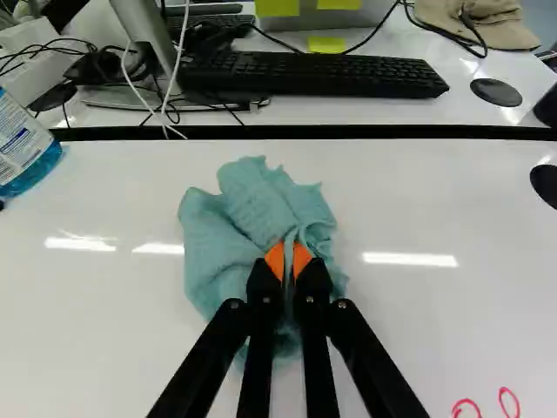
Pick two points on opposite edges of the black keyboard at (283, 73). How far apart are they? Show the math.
True size ~ 42.9 cm
Edge pixels: (183, 70), (441, 78)
Apparent size = sqrt((441 - 183)**2 + (78 - 70)**2) = 258 px
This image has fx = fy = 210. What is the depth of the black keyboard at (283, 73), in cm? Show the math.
Depth = focal length * true size / apparent size = 210 * 42.9 / 258 = 34.9 cm
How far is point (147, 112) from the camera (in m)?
0.345
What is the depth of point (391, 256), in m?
0.218
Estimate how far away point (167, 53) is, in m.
0.304
